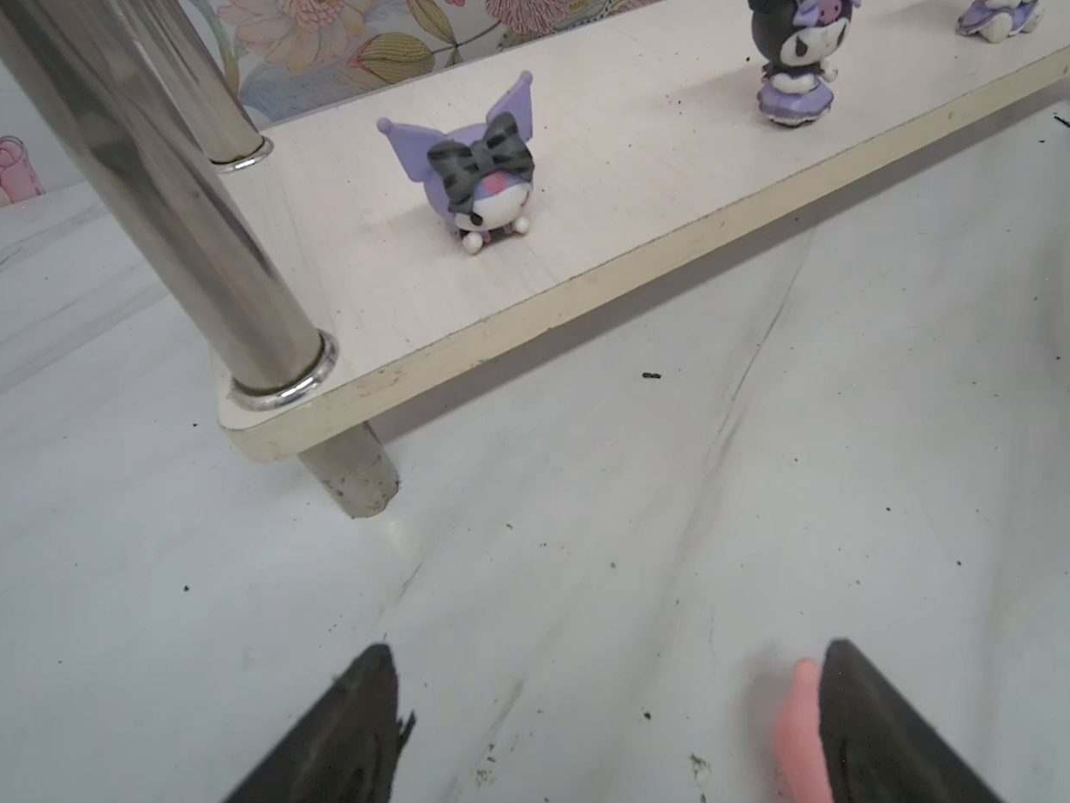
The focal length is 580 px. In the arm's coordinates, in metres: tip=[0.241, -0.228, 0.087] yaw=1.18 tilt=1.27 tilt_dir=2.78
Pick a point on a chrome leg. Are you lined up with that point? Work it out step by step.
Chrome leg: pixel (353, 468)
Going straight down, the gripper lands at: (633, 796)
Offset right in the image ≈ -0.091 m
Offset up in the image ≈ 0.085 m
Image right, in the arm's axes = (cos(yaw), sin(yaw)) = (cos(1.18), sin(1.18)) = (0.381, 0.925)
Image up, in the arm's axes = (-sin(yaw), cos(yaw)) = (-0.925, 0.381)
Move = offset right · image right + offset up · image up = -0.091 · (0.381, 0.925) + 0.085 · (-0.925, 0.381) = (-0.113, -0.052) m
Goal = tip + move = (0.241, -0.228) + (-0.113, -0.052) = (0.128, -0.280) m
Length of the move = √((-0.113)² + (-0.052)²) = 0.124 m
Lined up (within 0.02 m)? 0.124 ≥ 0.02, so no
